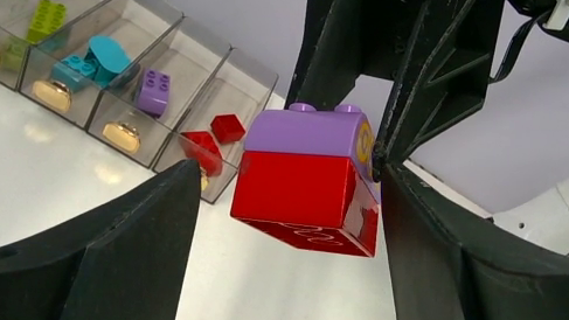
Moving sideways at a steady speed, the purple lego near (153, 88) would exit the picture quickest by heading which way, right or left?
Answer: left
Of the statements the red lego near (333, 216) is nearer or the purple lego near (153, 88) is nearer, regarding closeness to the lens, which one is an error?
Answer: the purple lego is nearer
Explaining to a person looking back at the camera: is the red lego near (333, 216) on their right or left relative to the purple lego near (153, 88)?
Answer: left
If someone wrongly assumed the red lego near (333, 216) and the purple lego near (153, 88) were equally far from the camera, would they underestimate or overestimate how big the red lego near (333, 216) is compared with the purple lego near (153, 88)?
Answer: overestimate
